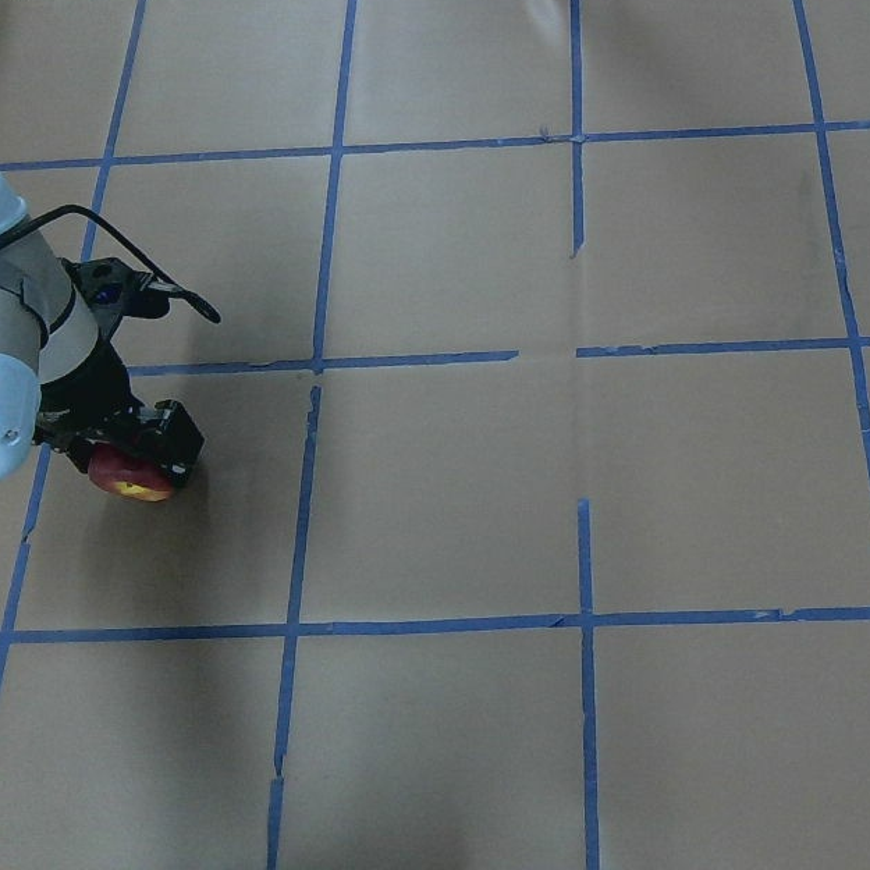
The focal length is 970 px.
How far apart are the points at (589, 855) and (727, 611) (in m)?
0.209
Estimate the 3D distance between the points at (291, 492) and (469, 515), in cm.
15.7
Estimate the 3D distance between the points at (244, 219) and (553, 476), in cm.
41.0
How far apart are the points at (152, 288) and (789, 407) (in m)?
0.533
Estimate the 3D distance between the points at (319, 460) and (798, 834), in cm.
48.8
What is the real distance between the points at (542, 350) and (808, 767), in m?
0.406
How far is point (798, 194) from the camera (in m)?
0.941
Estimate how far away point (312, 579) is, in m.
0.810
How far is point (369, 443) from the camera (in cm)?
86.1
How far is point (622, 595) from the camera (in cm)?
79.3
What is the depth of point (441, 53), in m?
1.039
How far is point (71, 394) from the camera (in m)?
0.684
